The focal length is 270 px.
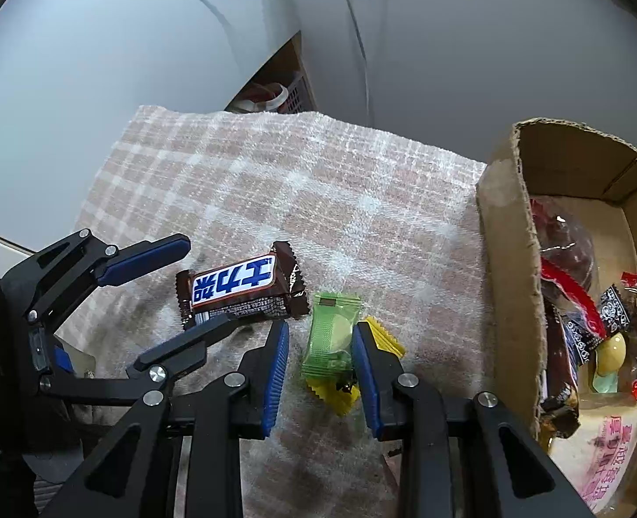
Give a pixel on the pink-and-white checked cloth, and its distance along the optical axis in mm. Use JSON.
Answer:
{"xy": [316, 181], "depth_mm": 163}

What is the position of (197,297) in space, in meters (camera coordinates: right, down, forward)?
(-0.067, 0.021, 0.138)

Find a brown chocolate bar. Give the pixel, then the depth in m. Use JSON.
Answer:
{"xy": [237, 288], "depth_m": 0.132}

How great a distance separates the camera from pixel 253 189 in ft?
0.55

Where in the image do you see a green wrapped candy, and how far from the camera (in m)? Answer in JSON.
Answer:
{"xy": [331, 339], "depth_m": 0.127}

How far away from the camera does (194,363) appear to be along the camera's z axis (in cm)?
10.3

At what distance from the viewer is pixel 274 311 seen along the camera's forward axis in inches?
5.34

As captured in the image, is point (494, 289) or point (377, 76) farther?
point (377, 76)

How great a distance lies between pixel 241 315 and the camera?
5.27 inches

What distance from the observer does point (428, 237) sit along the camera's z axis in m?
0.14

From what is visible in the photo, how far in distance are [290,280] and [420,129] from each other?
2.041ft

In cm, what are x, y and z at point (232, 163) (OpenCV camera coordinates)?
(-6.2, -6.9, 18.0)

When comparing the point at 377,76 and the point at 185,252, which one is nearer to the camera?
the point at 185,252

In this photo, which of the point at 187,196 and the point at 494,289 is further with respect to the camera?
the point at 187,196

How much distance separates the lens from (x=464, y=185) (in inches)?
5.68

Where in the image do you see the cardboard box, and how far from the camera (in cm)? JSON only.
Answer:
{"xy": [509, 255], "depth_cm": 9.3}

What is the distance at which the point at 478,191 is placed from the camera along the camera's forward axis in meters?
0.14

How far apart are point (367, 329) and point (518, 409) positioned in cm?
7.5

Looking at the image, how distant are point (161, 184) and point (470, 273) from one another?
0.759 feet

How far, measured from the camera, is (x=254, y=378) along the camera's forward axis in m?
0.08

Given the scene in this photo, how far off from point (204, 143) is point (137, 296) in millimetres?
132
